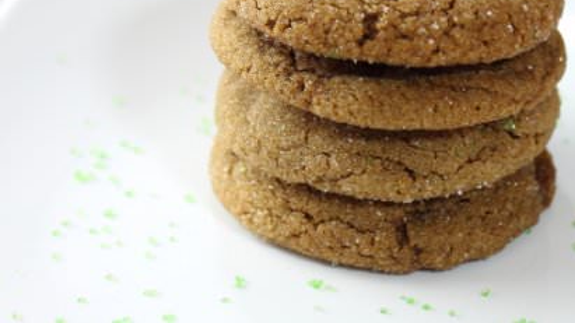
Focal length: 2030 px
What's the span of the round cookie seen at [388, 84] along its longest direction? Answer in a sentence.
Tip to tip, the round cookie seen at [388, 84] measures about 62 millimetres.
Before I go further, how long is the bottom cookie of stack seen at [382, 220]? Answer in a sentence.
The object referred to as the bottom cookie of stack seen at [382, 220] is roughly 59 millimetres long.
What's the spatial distance between the bottom cookie of stack seen at [382, 220] and the round cookie seen at [388, 84]? Answer in a sentence.
The distance from the bottom cookie of stack seen at [382, 220] to the round cookie seen at [388, 84] is 31 millimetres.
What is the distance between the camera and the round cookie seen at [388, 84]? Answer in a sentence.
The z-distance from the camera to the round cookie seen at [388, 84] is 371 millimetres.
At what distance from the camera does the bottom cookie of stack seen at [382, 220] appear? Answer in a sentence.
The bottom cookie of stack seen at [382, 220] is at a depth of 387 millimetres.
